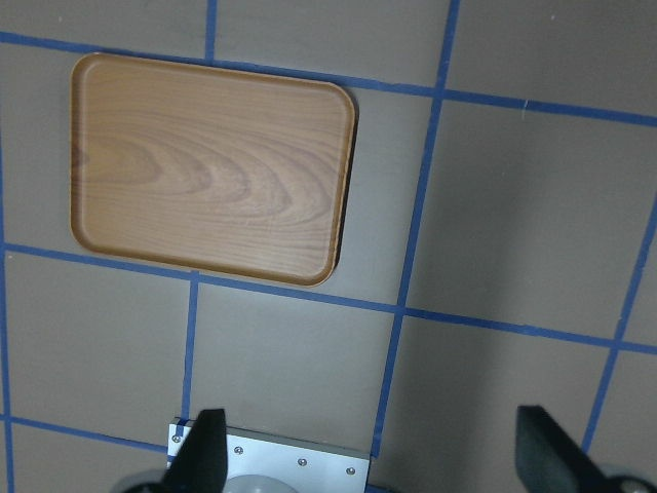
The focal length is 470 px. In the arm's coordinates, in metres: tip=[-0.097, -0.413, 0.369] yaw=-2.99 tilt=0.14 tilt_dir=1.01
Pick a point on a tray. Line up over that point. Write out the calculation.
Tray: at (206, 168)
Spot straight below the gripper: (374, 228)
Error right in the image: about -0.183 m
Error up in the image: about 0.066 m
Image right, in the arm's axes = (cos(yaw), sin(yaw)) = (cos(-2.99), sin(-2.99)) = (-0.989, -0.151)
Image up, in the arm's axes = (-sin(yaw), cos(yaw)) = (0.151, -0.989)
Move = error right * image right + error up * image up = -0.183 * (-0.989, -0.151) + 0.066 * (0.151, -0.989) = (0.191, -0.038) m
Target = tip + move = (-0.097, -0.413) + (0.191, -0.038) = (0.094, -0.451) m
Length of the move = sqrt(0.191^2 + (-0.038)^2) = 0.195 m
Lined up to begin with (within 0.02 m)? 0.195 >= 0.02, so no
